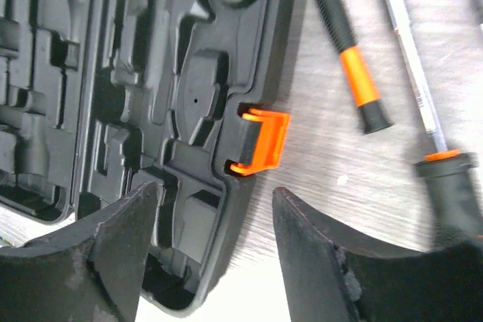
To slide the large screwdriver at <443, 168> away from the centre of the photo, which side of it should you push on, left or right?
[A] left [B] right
[A]
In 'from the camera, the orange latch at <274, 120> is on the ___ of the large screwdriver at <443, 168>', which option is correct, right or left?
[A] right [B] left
[B]
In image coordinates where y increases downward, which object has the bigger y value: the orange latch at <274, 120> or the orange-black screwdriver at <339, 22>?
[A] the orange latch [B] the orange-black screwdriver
[A]
